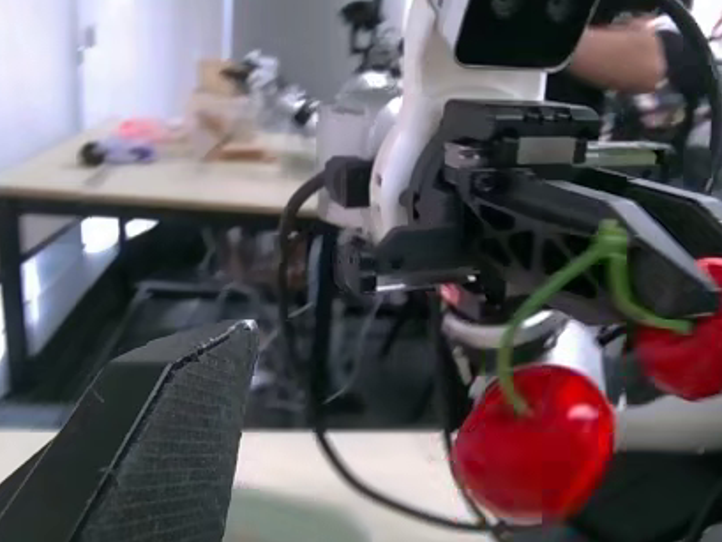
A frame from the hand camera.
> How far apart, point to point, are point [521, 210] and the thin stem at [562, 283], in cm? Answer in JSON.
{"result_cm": 2.5}
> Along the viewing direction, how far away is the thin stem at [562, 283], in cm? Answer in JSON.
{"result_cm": 13.8}
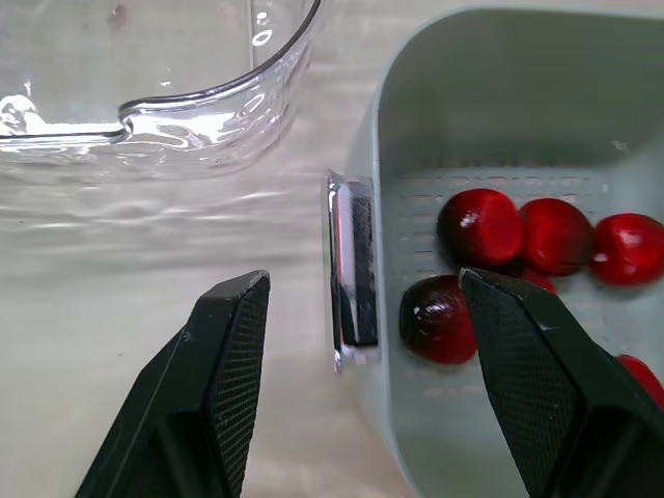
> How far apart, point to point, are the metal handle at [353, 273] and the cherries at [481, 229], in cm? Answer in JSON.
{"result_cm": 7.4}
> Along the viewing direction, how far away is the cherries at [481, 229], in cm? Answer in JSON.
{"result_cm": 14.7}
